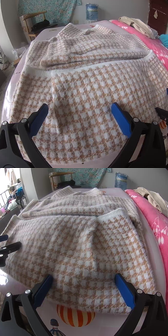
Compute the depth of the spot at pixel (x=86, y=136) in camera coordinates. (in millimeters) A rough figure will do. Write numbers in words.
Eighty-eight millimetres
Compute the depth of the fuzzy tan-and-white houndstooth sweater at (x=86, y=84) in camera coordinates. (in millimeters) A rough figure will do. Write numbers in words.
One hundred twenty-nine millimetres
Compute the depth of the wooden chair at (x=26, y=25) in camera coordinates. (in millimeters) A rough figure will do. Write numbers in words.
Seven hundred seventeen millimetres
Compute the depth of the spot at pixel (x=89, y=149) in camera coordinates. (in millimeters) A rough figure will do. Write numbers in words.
Seventy-four millimetres
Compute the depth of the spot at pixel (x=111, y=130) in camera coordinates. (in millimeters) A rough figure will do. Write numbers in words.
Eighty-seven millimetres
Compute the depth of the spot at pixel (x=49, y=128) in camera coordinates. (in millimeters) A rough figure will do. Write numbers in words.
Ninety-five millimetres
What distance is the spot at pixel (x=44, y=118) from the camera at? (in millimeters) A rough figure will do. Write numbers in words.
Eighty-nine millimetres
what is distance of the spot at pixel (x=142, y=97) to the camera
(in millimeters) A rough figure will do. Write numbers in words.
One hundred ten millimetres
